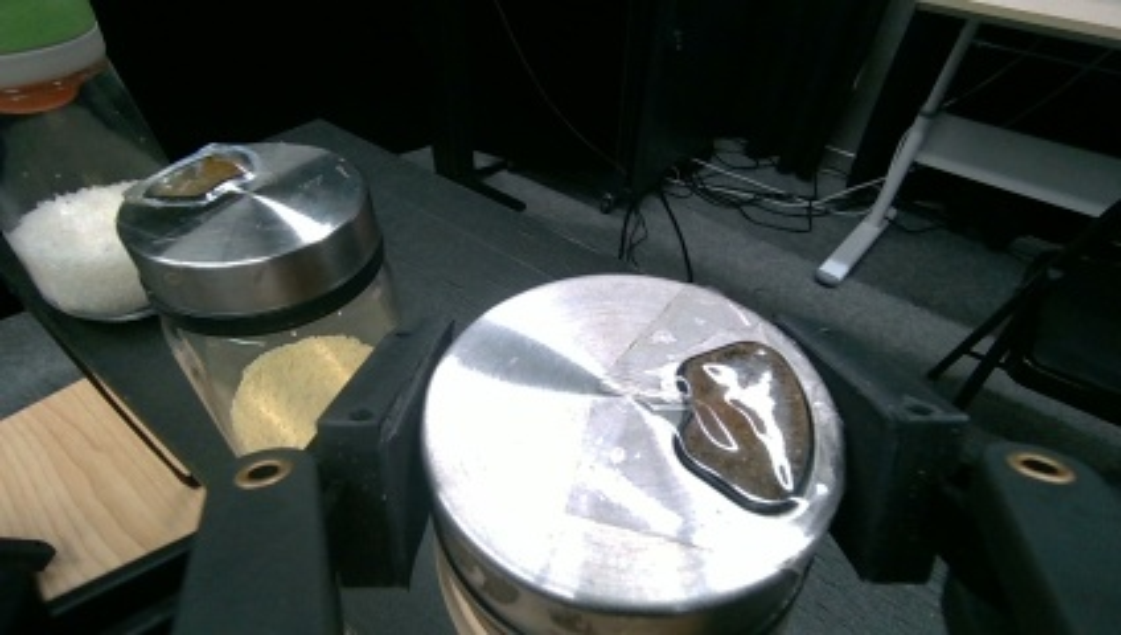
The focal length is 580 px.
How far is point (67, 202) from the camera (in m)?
0.204
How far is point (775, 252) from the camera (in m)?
1.687
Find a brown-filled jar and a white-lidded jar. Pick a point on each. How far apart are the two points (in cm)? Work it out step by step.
Brown-filled jar: pixel (635, 448), depth ≈ 7.1 cm
White-lidded jar: pixel (67, 199), depth ≈ 20.3 cm
Difference in the image plane ≈ 19.4 cm
Depth difference = 20.3 − 7.1 = 13.2 cm
Distance = √(difference in the image plane² + depth difference²) = √(19.4² + 13.2²) = 23.5 cm
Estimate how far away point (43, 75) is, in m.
0.181
